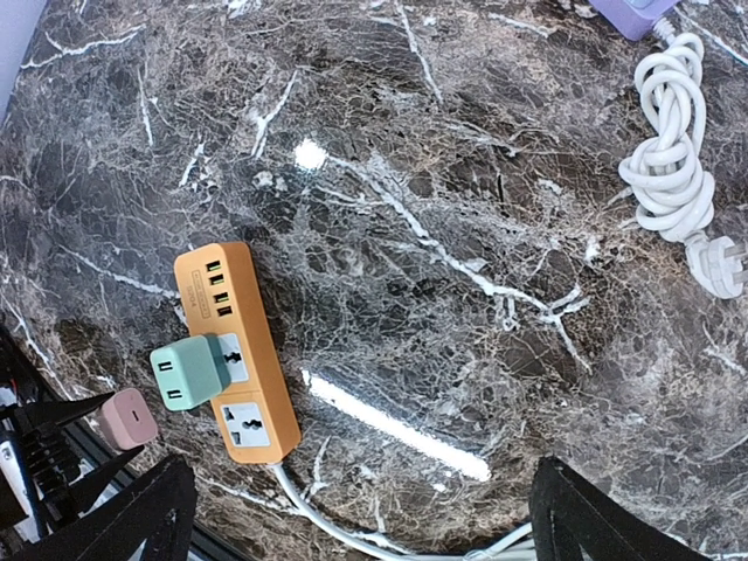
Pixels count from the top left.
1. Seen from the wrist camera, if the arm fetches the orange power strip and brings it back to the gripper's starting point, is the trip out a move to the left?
yes
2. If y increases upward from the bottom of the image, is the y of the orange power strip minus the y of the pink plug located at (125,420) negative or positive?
positive
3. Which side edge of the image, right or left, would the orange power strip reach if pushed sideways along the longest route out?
right
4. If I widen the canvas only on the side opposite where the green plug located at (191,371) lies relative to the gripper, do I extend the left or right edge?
right
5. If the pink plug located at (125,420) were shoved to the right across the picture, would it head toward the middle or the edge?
the middle
